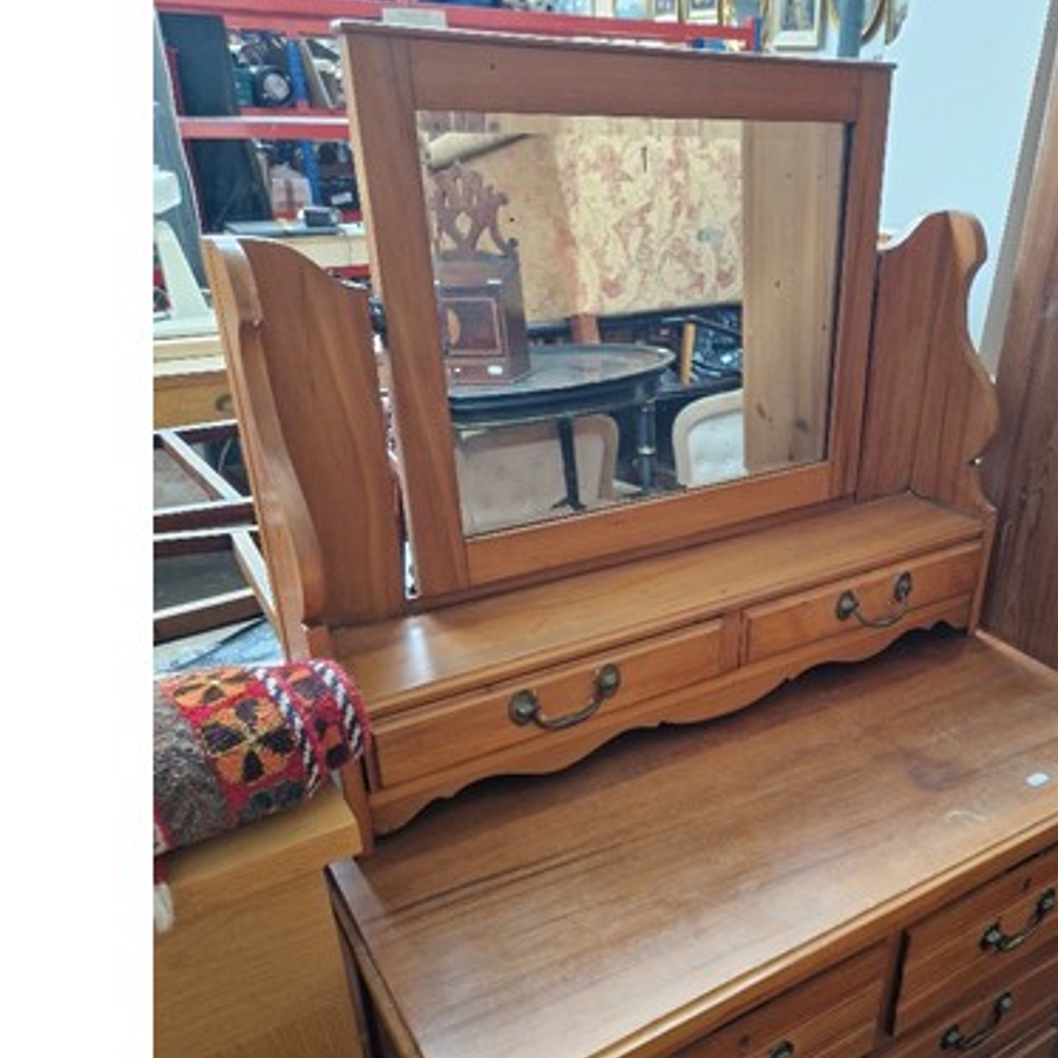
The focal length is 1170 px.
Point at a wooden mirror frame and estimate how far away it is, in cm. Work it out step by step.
Pixel: (577, 92)
Edge pixels: (577, 568), (599, 46)
Apparent size = sqrt((599 - 577)**2 + (568 - 46)**2) = 522 px
True size ~ 58.3 cm
Distance from the camera = focal length * true size / apparent size = 1170 * 58.3 / 522 = 130.7 cm
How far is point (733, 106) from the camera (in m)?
1.369
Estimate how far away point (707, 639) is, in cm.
145.6
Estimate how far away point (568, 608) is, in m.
1.417
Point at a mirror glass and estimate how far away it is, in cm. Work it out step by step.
Pixel: (628, 304)
Edge pixels: (452, 412), (843, 174)
Apparent size = sqrt((843 - 452)**2 + (412 - 174)**2) = 458 px
True size ~ 55.5 cm
Distance from the camera = focal length * true size / apparent size = 1170 * 55.5 / 458 = 141.8 cm
